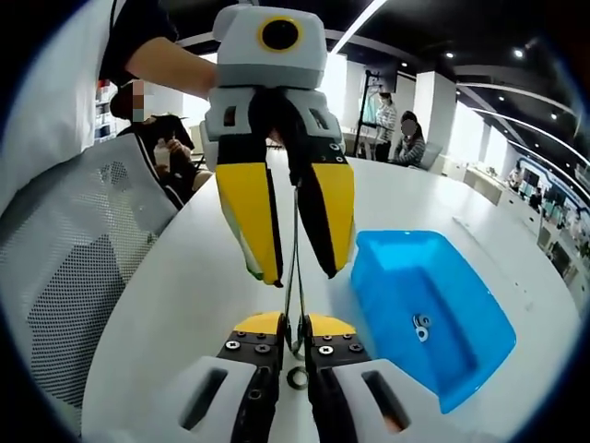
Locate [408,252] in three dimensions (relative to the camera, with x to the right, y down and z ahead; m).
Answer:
(0.126, 0.030, 0.192)

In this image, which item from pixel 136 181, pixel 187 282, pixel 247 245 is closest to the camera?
pixel 247 245

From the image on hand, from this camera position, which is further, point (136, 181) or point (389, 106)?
point (389, 106)

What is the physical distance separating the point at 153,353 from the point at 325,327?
0.138 metres

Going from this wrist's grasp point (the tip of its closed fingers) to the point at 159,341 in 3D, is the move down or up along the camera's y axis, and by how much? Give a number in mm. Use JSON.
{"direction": "down", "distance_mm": 33}

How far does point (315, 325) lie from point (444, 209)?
0.480 m

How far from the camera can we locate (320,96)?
118mm

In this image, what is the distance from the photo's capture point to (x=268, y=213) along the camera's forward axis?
7.1 cm

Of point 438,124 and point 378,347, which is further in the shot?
point 438,124

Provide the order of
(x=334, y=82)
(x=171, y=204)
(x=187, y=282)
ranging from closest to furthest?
(x=187, y=282) → (x=171, y=204) → (x=334, y=82)

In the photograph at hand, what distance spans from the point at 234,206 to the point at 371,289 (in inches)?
5.04

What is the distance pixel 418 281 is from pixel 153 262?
31.1 centimetres

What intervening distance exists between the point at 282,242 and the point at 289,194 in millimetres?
146

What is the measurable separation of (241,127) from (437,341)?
8.93 inches

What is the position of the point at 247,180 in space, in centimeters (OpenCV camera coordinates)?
(-2.0, -1.8, 7.5)

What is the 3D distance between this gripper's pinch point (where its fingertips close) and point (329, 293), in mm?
58

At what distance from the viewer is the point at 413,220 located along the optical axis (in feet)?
1.064

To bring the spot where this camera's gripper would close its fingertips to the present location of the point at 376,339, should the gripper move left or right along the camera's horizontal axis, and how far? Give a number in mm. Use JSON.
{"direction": "right", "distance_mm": 60}

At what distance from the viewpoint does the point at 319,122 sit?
105mm

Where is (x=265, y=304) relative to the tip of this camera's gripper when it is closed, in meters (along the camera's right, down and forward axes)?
(-0.031, 0.007, 0.036)

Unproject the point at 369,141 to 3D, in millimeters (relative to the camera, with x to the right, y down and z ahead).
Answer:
(809, -940, 1928)

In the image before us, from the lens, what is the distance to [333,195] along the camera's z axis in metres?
0.081

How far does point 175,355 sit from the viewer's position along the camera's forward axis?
103mm

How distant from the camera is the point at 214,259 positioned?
0.660 feet

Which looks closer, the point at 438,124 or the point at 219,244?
the point at 219,244

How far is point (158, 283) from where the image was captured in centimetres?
15.8

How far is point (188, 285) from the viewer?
0.542ft
